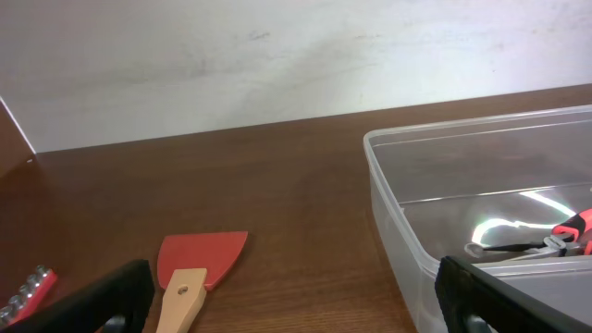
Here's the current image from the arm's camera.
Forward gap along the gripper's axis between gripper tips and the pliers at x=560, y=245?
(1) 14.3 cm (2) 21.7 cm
1
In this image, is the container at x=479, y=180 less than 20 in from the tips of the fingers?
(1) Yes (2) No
1
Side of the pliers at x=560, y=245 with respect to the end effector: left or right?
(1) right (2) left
1
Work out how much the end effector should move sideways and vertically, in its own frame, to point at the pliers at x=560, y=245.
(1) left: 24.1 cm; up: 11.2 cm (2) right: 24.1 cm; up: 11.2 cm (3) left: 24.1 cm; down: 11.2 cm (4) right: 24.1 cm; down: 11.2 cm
4
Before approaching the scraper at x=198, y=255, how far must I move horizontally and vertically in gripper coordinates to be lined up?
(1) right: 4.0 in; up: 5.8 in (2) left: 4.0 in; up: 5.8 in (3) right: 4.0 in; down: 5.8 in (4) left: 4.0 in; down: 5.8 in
4
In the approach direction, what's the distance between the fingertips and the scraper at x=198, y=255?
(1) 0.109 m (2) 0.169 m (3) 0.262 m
2
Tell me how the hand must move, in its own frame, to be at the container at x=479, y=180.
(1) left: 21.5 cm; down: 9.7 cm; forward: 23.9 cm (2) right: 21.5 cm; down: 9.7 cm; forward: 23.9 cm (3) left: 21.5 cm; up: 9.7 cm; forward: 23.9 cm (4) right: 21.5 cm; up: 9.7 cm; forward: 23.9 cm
2
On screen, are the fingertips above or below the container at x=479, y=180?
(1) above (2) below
2
